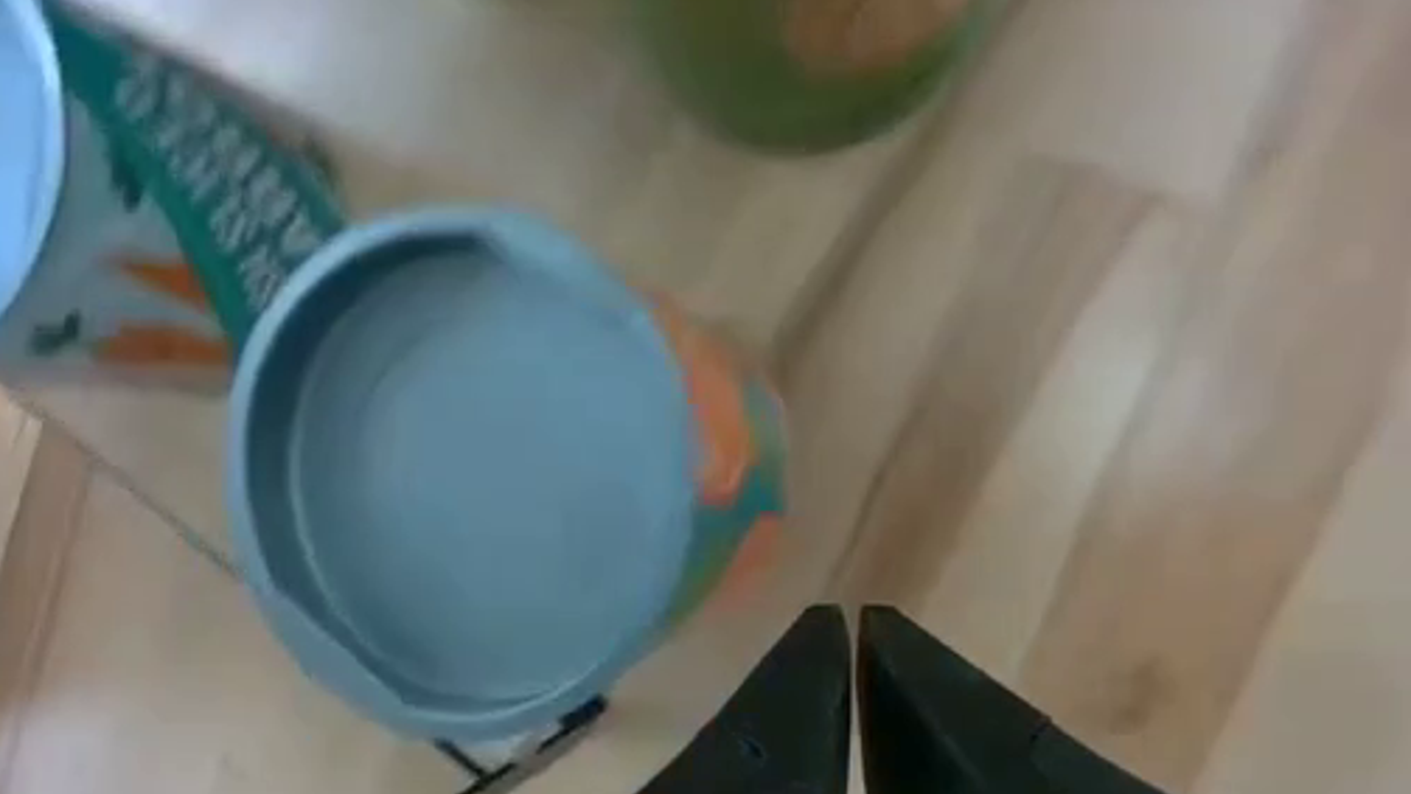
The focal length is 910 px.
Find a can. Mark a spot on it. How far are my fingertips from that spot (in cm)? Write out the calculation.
Where the fingertips would meet: at (853, 644), depth ≈ 11.0 cm
Can: at (82, 251), depth ≈ 13.4 cm
Ahead = object depth - fingertip depth = 13.4 - 11.0 = 2.4 cm
Right of the fingertips ≈ -11.2 cm
Down from the fingertips ≈ -5.4 cm
Total distance = sqrt(ahead^2 + right^2 + down^2) = sqrt(2.4^2 + (-11.2)^2 + (-5.4)^2) = 12.7 cm
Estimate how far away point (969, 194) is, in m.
0.21
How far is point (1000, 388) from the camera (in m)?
0.21
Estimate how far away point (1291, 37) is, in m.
0.19
